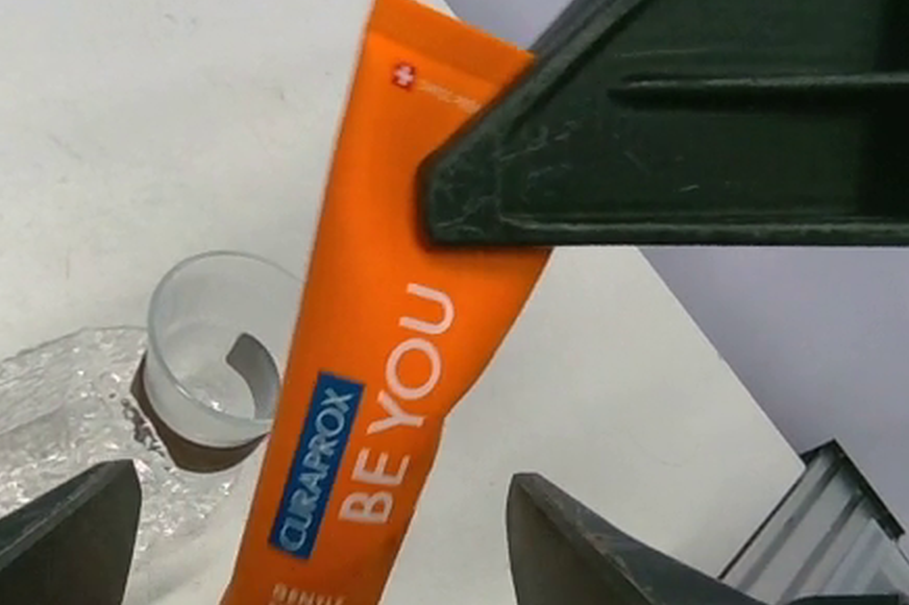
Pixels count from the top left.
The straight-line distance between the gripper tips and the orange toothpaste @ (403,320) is 38 millimeters.
